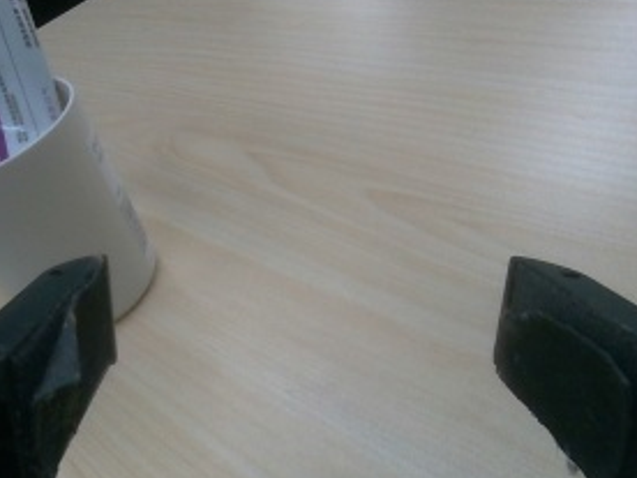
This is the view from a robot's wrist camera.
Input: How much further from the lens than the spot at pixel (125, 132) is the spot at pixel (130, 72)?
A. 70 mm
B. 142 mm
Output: A
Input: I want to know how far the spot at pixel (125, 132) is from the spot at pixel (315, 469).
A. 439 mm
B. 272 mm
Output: B
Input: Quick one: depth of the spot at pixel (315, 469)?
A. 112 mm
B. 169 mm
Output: B
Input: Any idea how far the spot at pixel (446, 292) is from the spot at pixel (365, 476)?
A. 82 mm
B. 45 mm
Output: A
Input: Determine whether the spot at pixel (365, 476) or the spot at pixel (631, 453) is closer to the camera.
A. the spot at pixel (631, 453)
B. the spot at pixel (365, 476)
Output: A
